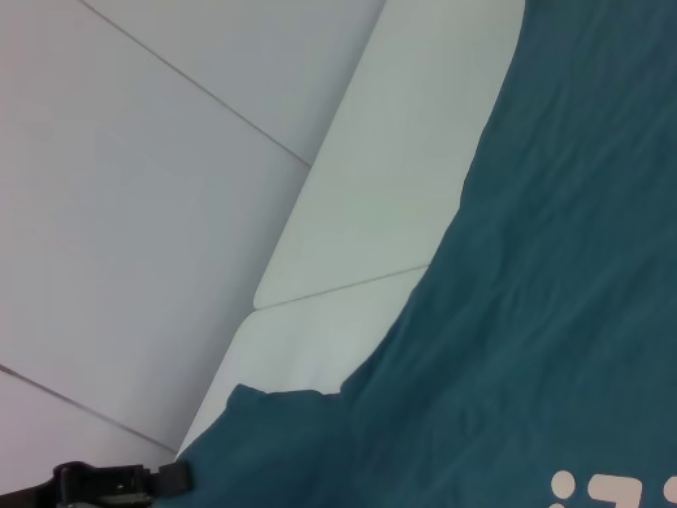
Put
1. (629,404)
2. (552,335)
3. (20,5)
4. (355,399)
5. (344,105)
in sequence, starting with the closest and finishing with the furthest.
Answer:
(629,404) < (552,335) < (355,399) < (20,5) < (344,105)

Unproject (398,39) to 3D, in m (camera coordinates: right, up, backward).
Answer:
(0.075, 0.269, -0.984)

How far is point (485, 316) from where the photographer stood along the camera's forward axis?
0.516 meters

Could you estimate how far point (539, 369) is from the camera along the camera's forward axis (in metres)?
0.447

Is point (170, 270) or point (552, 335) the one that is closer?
point (552, 335)

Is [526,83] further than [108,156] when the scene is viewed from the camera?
No

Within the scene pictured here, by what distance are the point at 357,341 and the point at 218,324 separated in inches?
14.26

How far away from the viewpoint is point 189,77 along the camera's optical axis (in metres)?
0.966

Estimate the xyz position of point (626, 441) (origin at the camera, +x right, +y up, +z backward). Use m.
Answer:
(0.137, -0.089, -0.376)

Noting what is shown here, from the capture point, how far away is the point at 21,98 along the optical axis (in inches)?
34.10

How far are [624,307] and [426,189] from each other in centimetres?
30.0

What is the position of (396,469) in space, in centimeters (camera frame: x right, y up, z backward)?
(3.7, -13.5, -49.5)

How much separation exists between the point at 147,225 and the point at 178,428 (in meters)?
0.242

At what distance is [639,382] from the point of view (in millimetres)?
387

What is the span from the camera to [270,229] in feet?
3.345

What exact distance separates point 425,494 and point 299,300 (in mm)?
359

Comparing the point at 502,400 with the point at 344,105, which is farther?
the point at 344,105

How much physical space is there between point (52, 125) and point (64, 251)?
0.140 metres

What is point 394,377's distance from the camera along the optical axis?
551mm

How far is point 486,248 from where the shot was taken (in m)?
0.558

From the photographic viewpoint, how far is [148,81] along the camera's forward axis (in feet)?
3.079

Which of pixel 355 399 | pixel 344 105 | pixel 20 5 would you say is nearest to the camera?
pixel 355 399

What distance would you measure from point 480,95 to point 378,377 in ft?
0.953
